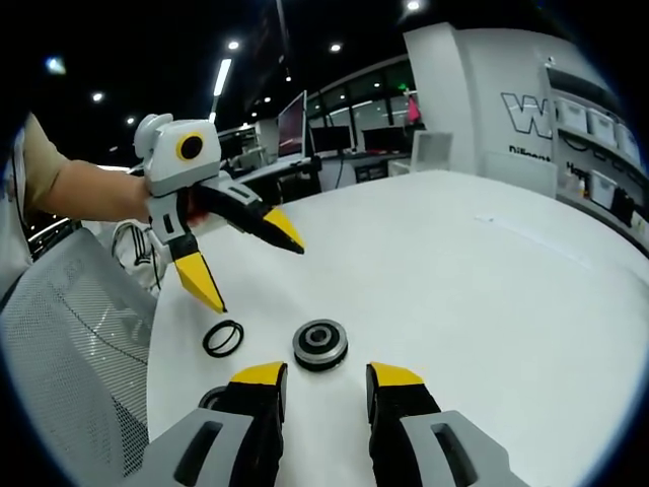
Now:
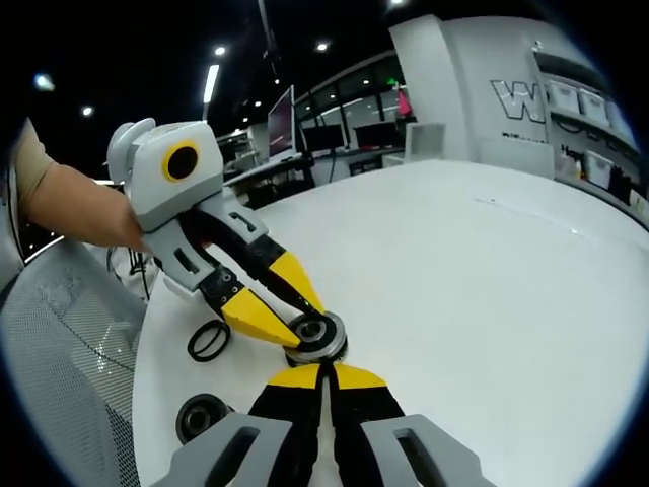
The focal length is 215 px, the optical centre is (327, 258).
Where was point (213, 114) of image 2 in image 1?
[222, 107]
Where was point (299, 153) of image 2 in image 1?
[308, 158]
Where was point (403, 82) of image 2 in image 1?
[413, 88]
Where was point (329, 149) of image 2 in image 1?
[336, 150]
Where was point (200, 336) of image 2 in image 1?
[215, 333]
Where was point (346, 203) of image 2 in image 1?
[352, 212]
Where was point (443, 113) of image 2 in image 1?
[452, 122]
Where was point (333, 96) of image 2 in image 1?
[343, 97]
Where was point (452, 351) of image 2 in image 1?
[438, 359]
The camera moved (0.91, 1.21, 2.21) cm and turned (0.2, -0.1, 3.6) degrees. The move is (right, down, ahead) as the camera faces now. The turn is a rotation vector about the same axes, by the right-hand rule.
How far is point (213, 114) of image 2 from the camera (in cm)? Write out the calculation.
In image 1: (222, 107)
Lens distortion: too large to triangulate
Estimated depth ≈ 321.7 cm
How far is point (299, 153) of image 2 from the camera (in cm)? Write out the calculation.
In image 1: (308, 158)
Lens distortion: too large to triangulate
Estimated depth ≈ 60.1 cm
